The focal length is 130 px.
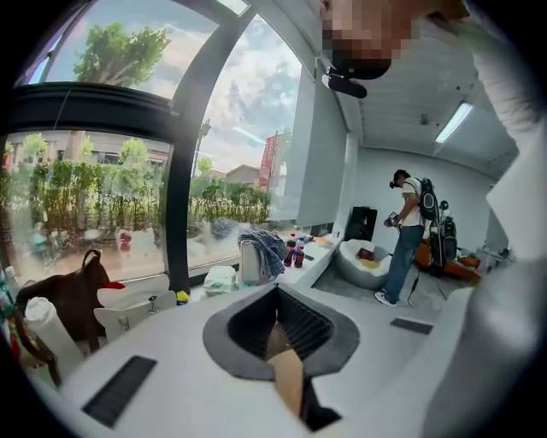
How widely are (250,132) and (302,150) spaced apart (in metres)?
0.510

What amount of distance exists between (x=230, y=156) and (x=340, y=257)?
5.508 ft

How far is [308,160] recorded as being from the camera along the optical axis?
0.997 metres

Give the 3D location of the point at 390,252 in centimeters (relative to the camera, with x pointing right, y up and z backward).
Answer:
(281.5, -76.9, -243.5)

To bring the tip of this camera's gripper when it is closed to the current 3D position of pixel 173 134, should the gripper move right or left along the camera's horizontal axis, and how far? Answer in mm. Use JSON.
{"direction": "left", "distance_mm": 333}

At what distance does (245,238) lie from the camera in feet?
2.002

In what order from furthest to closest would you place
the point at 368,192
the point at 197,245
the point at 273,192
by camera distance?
1. the point at 368,192
2. the point at 273,192
3. the point at 197,245

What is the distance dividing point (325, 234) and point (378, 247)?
91.6 centimetres

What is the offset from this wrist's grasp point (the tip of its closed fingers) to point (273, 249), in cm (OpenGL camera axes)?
(-0.3, -9.5, -55.0)

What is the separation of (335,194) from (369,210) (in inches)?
48.28

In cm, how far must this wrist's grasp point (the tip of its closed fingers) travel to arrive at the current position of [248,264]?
51.0

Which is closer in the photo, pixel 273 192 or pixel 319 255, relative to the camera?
pixel 273 192

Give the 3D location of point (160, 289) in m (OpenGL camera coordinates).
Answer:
(-0.275, -0.168, -0.234)

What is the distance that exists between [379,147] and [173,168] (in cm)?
395.4

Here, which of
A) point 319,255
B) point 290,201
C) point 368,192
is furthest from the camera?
point 368,192

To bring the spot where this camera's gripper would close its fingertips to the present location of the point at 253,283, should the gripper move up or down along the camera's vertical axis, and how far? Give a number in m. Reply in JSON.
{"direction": "down", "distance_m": 0.258}

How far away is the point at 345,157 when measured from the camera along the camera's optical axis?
7.297 ft

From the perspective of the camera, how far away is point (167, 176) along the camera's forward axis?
0.345 meters

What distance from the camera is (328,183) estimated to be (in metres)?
1.563

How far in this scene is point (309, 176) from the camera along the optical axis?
1.091 meters

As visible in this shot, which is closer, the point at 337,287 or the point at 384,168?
the point at 337,287

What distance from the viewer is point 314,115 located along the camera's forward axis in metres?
0.945

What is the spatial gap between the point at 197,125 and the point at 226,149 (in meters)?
0.165

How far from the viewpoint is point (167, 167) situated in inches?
13.69

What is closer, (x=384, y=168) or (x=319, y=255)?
(x=319, y=255)

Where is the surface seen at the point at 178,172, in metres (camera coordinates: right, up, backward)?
(-0.317, 0.162, -0.361)

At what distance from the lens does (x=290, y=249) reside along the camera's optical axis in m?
0.859
